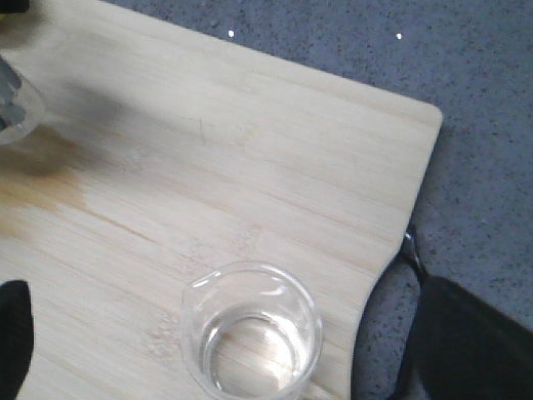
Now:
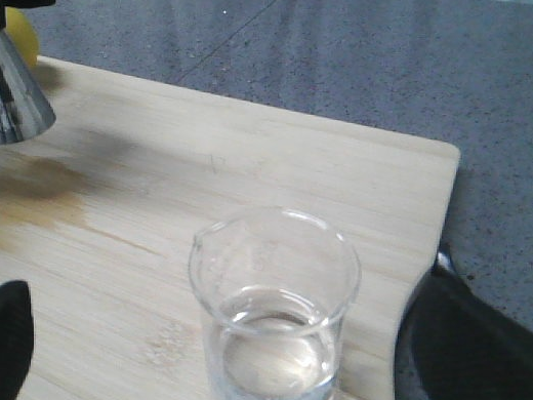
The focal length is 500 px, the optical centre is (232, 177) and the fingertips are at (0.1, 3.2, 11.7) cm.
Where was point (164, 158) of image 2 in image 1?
[155, 124]
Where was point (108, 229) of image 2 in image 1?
[107, 212]
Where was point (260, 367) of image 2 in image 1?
[243, 365]
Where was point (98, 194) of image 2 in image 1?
[95, 170]
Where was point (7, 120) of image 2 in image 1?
out of view
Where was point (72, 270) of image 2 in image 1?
[78, 259]
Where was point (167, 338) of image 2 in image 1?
[165, 330]
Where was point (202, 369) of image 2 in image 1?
[195, 364]
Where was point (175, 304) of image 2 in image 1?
[171, 295]
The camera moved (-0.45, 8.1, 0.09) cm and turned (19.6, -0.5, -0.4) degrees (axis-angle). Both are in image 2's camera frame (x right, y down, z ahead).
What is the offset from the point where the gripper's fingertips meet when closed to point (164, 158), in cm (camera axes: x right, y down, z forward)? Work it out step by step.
Same point in image 1: (155, 124)
Lens distortion: small
Without the rotation = (155, 124) rotated by (-19.6, 0.5, 0.4) degrees = (158, 297)
Parallax in y = 297 − 158 = 139 px
Pixels from centre = 297 − 177 = 120 px
Depth = (focal length × move down − pixels from centre × move ahead) ÷ parallax = (500 × 8.1 − 120 × 0.09) ÷ 139 = (4050 − 10.8) ÷ 139 = 4039.2 ÷ 139 = 29.1 cm
Right of the camera = (x − centre x) × depth ÷ focal length = (164 − 232) × 29.1 ÷ 500 = -4.0 cm
Down from the camera = (y − centre y) × depth ÷ focal length = (158 − 177) × 29.1 ÷ 500 = -1.1 cm
From the fingertips = (right, down, depth) − fingertips = (-4.0, -1.1, 29.1) − (0.1, 3.2, 11.7) = (-4.1, -4.3, 17.4) cm
Between the fingers? no
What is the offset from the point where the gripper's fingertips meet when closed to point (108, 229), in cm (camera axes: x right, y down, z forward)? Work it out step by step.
Same point in image 1: (107, 212)
Lens distortion: small
Without the rotation = (107, 212) rotated by (-19.6, 0.5, 0.4) degrees = (100, 394)
Parallax in y = 394 − 229 = 165 px
Pixels from centre = 394 − 177 = 217 px
Depth = (focal length × move down − pixels from centre × move ahead) ÷ parallax = (500 × 8.1 − 217 × 0.09) ÷ 165 = (4050 − 19.53) ÷ 165 = 4030.47 ÷ 165 = 24.4 cm
Right of the camera = (x − centre x) × depth ÷ focal length = (108 − 232) × 24.4 ÷ 500 = -6.1 cm
Down from the camera = (y − centre y) × depth ÷ focal length = (229 − 177) × 24.4 ÷ 500 = 2.5 cm
From the fingertips = (right, down, depth) − fingertips = (-6.1, 2.5, 24.4) − (0.1, 3.2, 11.7) = (-6.2, -0.7, 12.7) cm
Between the fingers? no
